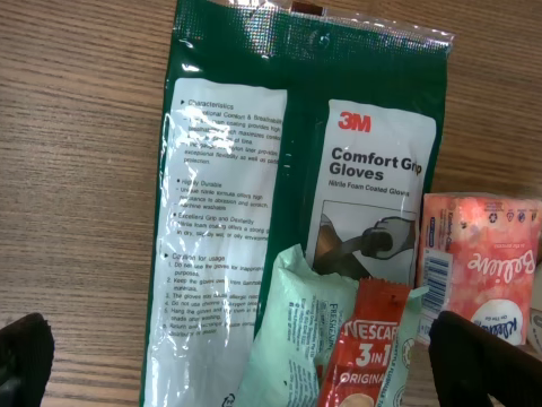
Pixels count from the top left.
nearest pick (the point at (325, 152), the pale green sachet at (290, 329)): pale green sachet at (290, 329)
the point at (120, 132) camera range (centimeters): 17
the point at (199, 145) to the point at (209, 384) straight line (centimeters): 11
